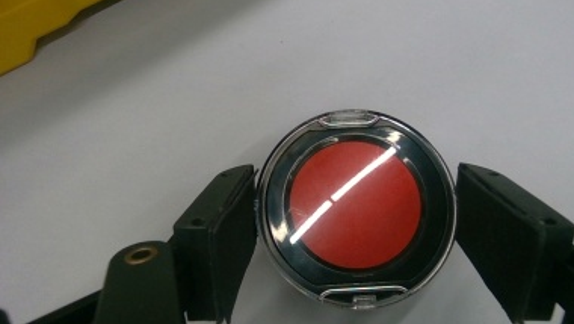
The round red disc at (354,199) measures 34 mm across.
